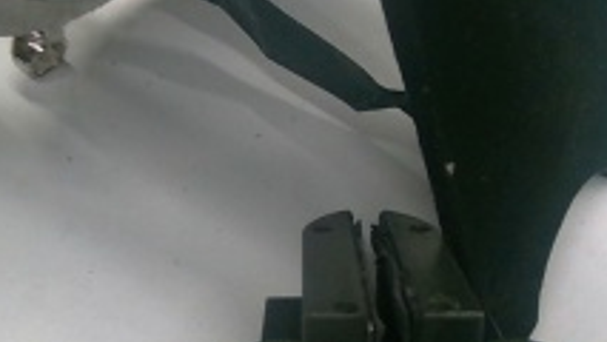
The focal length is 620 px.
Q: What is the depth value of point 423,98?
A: 8.2 cm
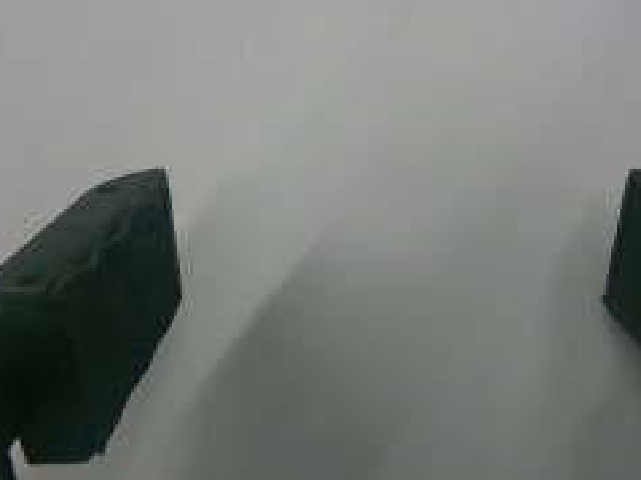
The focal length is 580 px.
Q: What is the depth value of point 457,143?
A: 12.3 cm
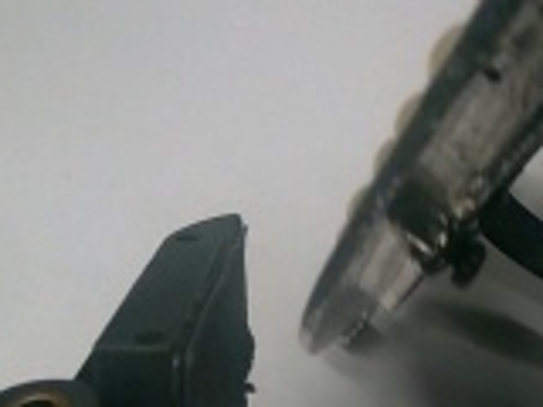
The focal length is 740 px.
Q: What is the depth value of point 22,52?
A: 25.9 cm
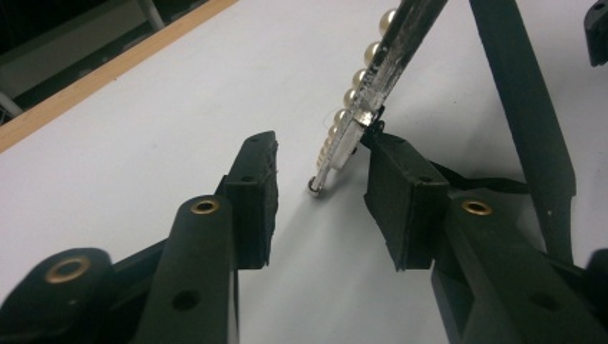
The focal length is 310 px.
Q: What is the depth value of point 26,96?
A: 129.8 cm
